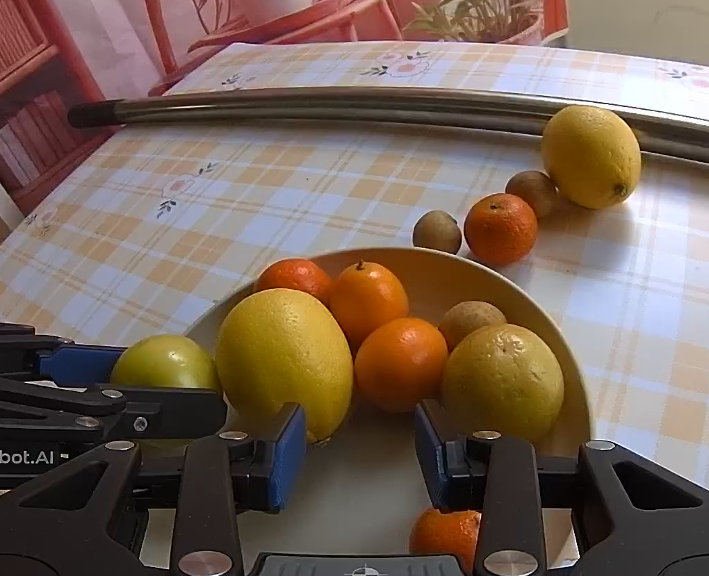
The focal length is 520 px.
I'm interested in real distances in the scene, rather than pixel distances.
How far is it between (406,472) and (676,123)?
0.260 m

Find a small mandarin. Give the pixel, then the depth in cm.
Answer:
(443, 535), 14.9 cm

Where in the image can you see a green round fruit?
[165,361]

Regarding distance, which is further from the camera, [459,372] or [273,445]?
[459,372]

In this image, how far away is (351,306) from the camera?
0.223m

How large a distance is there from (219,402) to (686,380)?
19.6cm

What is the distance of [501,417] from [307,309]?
0.273 ft

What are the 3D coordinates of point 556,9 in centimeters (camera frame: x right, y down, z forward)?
(47.9, -66.4, 104.1)

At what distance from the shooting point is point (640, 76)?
1.190 ft

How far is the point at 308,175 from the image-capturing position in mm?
366

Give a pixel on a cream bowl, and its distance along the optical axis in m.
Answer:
(453, 269), 0.235 m

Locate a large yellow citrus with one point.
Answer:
(283,354)

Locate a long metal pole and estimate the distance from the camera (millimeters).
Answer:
(384, 99), 371 millimeters

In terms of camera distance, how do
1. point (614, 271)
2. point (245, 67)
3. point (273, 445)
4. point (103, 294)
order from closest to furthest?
point (273, 445), point (614, 271), point (103, 294), point (245, 67)

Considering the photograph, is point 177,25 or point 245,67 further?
point 177,25

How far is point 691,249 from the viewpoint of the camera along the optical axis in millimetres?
234

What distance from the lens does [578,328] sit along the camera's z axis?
0.226 m

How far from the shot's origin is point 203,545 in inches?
2.42

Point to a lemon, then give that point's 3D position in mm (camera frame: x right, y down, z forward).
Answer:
[592, 155], at (123, -69, 242)

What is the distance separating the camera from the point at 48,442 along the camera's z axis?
117mm

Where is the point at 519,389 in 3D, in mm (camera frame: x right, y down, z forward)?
(56, 34, 167)

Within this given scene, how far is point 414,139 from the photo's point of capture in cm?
36.4

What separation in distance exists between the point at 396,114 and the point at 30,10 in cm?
57.9
